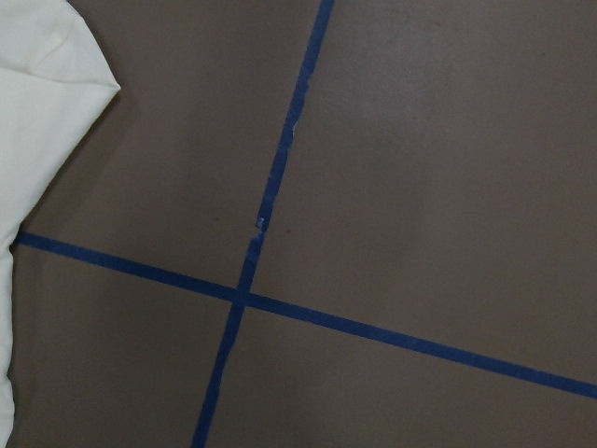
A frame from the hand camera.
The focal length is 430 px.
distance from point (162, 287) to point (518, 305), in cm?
26.9 centimetres

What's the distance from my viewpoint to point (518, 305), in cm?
32.8 centimetres

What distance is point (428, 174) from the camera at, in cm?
33.0 centimetres

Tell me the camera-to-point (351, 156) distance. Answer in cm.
33.0 centimetres

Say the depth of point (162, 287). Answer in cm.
32.3 centimetres

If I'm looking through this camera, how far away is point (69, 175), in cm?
32.6 centimetres

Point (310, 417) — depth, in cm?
32.1 centimetres

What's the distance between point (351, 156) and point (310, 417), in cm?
19.9 centimetres

